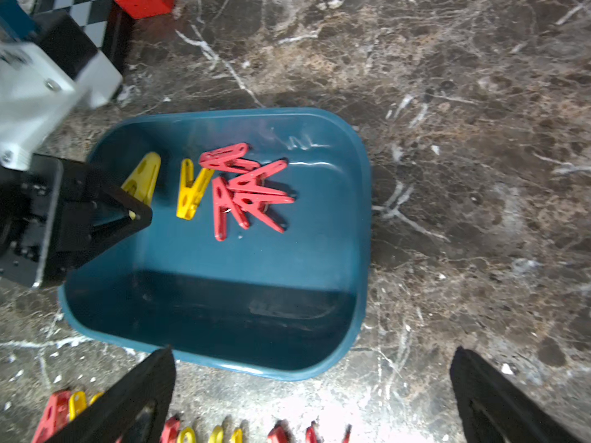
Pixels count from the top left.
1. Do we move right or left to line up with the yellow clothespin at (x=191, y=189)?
The answer is left.
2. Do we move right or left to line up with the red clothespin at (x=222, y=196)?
The answer is left.
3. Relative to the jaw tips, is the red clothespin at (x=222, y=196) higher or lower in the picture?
In the picture, the red clothespin at (x=222, y=196) appears higher than the jaw tips.
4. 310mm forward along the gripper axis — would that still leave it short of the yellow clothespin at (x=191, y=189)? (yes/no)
No.
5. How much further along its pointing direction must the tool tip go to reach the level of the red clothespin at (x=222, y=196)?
Close to 176mm.
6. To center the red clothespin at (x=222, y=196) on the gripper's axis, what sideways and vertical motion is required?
The in-plane displacement from the gripper axis to the red clothespin at (x=222, y=196) amounts to 86mm left and 28mm down.
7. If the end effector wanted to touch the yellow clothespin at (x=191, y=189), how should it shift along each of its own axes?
The gripper should go 117mm left, 24mm down and 183mm forward.
